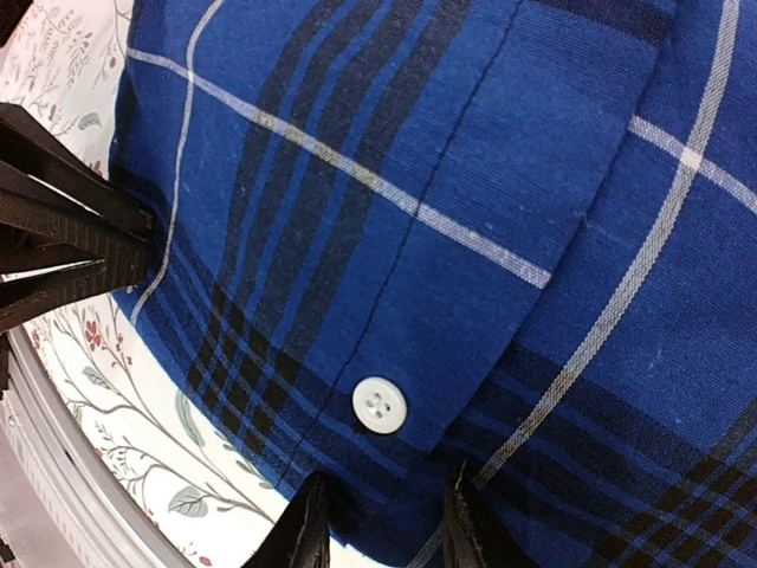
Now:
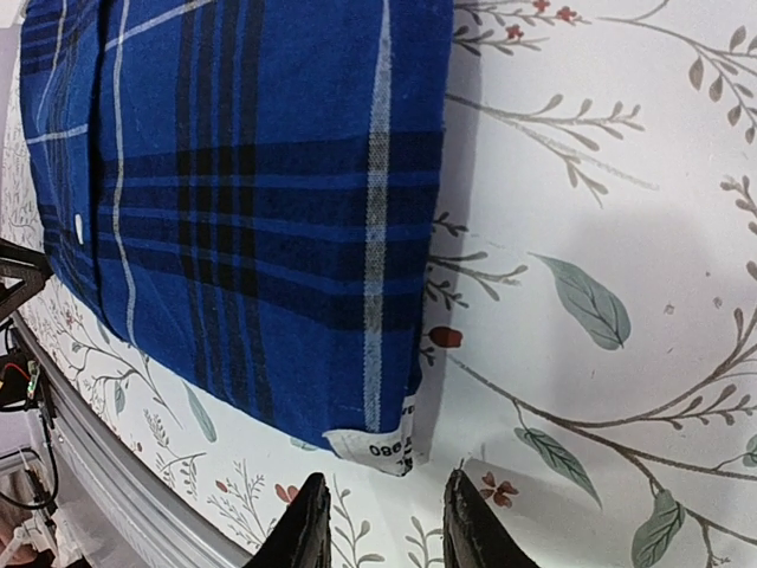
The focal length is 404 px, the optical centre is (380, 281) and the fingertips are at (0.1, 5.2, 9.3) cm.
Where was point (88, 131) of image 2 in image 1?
[539, 284]
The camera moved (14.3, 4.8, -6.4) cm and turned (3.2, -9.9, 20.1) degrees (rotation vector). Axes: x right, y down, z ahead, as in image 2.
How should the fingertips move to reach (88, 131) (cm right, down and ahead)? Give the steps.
In image 1: (539, 284)
Lens distortion: too large to triangulate
Depth ≈ 11.6 cm
Right of the camera ≈ -10.9 cm
Down from the camera ≈ -5.6 cm
Offset = (right, down, depth) - fingertips = (-10.9, -5.6, 11.6) - (0.1, 5.2, 9.3) = (-11.0, -10.8, 2.3) cm
Between the fingers? no
